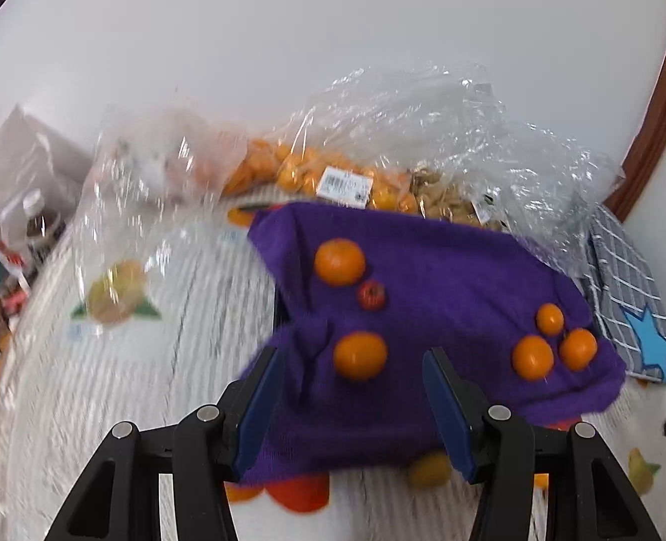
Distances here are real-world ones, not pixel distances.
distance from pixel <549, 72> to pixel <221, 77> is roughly 50 cm
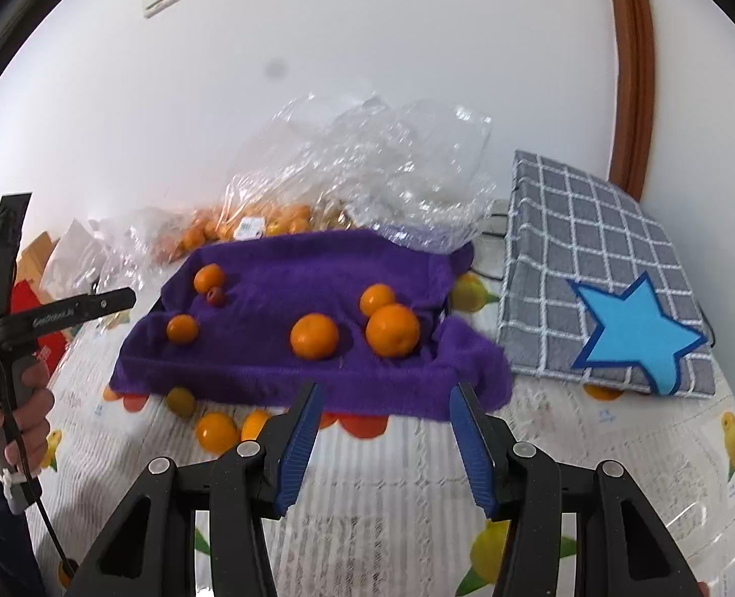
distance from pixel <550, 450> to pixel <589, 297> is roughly 16 cm
